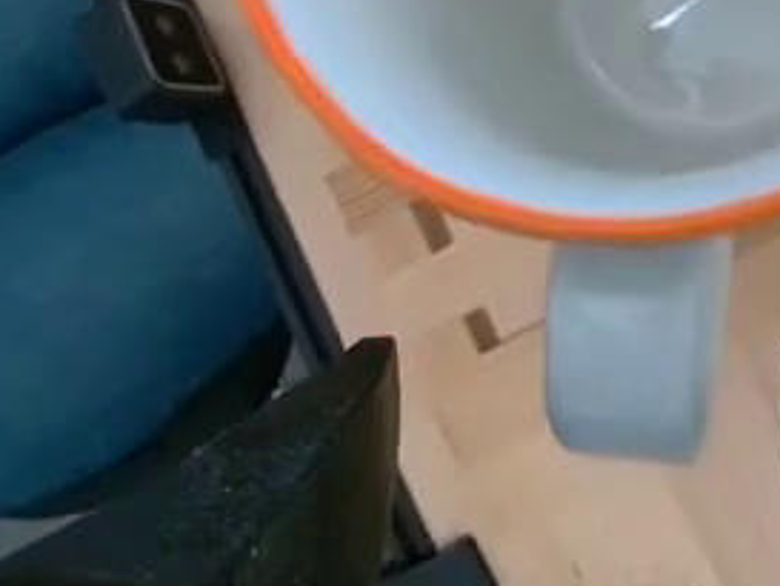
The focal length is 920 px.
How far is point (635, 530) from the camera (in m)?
0.364
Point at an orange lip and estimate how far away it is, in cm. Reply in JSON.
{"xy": [495, 210], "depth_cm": 8.5}
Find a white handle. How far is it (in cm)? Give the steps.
Location: (632, 295)
Edges: (551, 345), (722, 350)
Apparent size = √((722 - 551)² + (350 - 345)²) = 171 px
Physical size ≈ 1.8 cm
Distance = focal length × physical size / apparent size = 920 × 1.8 / 171 = 9.7 cm
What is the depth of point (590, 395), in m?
0.098
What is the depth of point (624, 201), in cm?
8.4
